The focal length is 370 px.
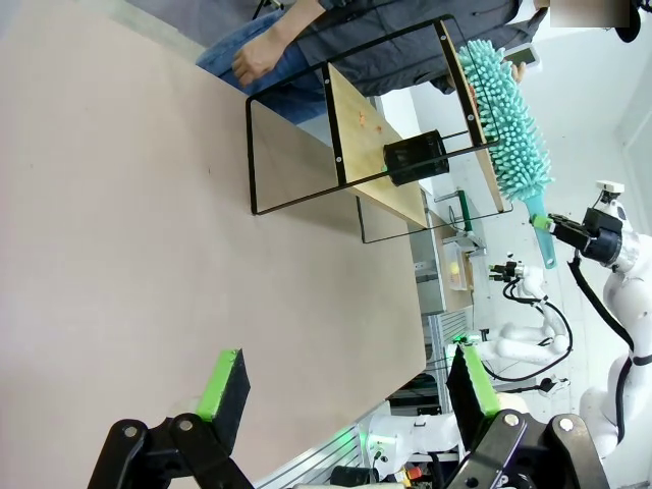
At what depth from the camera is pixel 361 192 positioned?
510 millimetres

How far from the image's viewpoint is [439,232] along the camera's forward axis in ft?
6.845

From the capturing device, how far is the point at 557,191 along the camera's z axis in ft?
10.149

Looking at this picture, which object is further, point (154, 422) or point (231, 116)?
point (231, 116)

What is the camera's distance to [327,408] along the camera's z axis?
615 mm

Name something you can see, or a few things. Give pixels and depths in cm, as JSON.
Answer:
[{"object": "shelf", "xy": [367, 132], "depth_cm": 58.4}]

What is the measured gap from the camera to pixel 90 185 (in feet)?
1.053

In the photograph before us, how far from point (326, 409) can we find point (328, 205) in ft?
1.330

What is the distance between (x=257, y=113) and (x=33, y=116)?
397 millimetres

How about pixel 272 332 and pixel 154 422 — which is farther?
pixel 272 332

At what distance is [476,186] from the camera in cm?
353.8

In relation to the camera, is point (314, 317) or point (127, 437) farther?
point (314, 317)

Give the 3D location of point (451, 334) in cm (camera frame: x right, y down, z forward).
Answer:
(80.4, 54.1, 222.9)

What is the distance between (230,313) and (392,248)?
67.6 cm

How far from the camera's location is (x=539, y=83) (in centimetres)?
240.8

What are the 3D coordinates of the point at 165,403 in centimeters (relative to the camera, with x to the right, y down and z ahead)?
(-17.3, 16.6, 34.9)

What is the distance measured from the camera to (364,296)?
2.728 ft

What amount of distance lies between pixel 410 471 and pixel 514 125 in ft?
3.397
